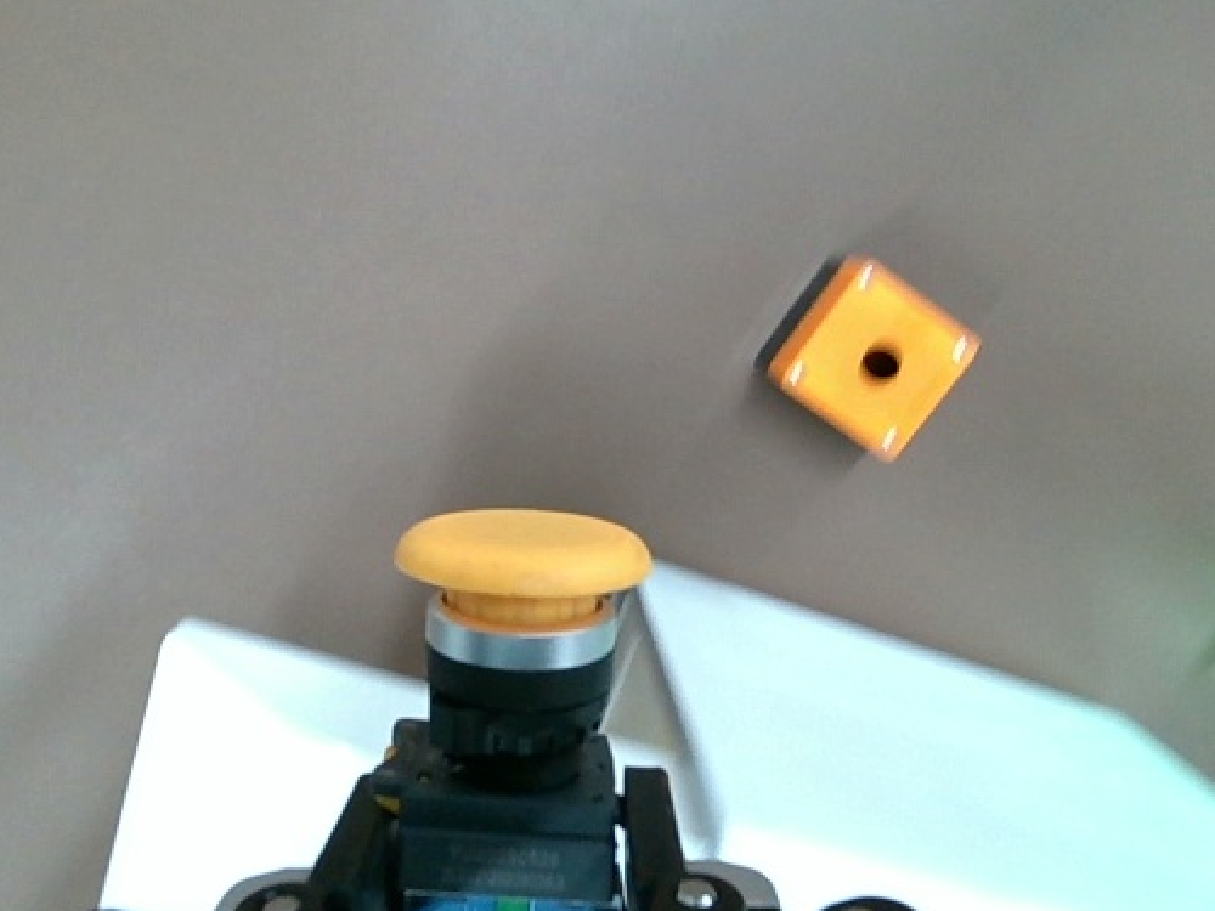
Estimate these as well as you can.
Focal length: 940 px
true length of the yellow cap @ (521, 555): 37 millimeters
